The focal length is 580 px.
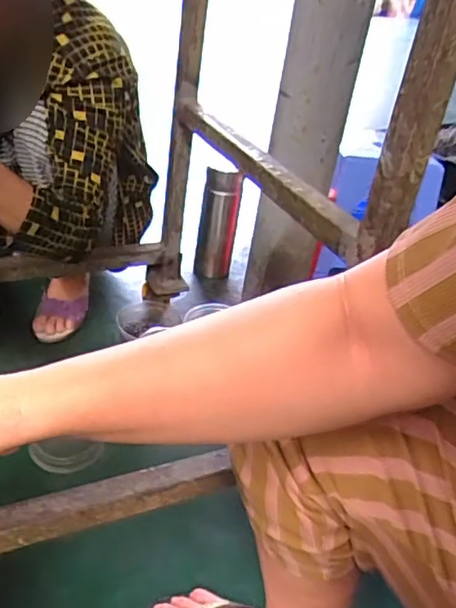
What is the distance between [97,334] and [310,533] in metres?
0.733

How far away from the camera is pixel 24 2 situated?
0.874m

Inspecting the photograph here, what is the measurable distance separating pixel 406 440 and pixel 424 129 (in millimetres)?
250

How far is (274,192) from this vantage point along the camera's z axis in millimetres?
673

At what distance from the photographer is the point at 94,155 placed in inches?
31.38

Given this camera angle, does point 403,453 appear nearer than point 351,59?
Yes

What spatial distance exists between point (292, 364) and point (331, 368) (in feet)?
0.070

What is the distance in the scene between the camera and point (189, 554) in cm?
71.2

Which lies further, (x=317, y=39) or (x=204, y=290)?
(x=204, y=290)

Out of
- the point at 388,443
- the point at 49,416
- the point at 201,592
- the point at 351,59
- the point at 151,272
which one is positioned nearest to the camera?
the point at 49,416

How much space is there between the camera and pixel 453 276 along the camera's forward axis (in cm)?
27.4

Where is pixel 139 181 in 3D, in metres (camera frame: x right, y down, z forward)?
(-0.161, -0.223, 1.048)

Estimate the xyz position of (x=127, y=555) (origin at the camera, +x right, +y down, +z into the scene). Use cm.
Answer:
(-12.0, 29.9, 70.0)

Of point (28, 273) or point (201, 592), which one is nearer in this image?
point (201, 592)

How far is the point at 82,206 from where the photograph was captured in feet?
2.525

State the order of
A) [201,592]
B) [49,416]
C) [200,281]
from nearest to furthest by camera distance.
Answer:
[49,416] → [201,592] → [200,281]

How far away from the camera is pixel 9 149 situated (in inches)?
37.08

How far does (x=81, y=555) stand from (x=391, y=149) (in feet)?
1.854

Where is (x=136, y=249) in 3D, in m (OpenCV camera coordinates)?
(-0.159, -0.094, 1.000)

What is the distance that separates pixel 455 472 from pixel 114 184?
2.513 feet

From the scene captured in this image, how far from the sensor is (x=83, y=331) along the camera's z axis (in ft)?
3.577

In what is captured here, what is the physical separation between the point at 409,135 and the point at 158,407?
31.4 cm

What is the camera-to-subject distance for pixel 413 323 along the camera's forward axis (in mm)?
298
